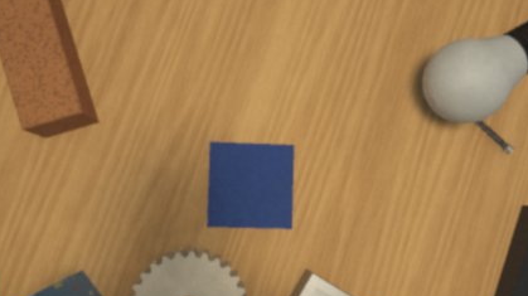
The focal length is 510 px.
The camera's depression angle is 83 deg.
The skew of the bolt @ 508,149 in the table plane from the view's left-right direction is 42 deg.
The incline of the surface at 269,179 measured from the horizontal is 0 deg.
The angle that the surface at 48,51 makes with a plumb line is 90 deg.
